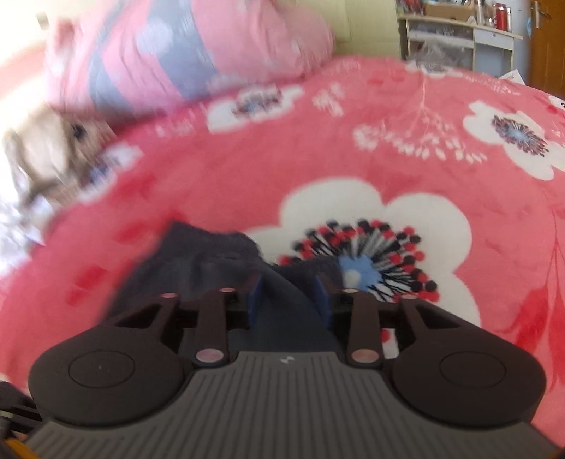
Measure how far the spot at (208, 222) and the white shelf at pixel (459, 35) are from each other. 1825 millimeters
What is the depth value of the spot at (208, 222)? 284 millimeters
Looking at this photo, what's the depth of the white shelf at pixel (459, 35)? 1077 millimeters
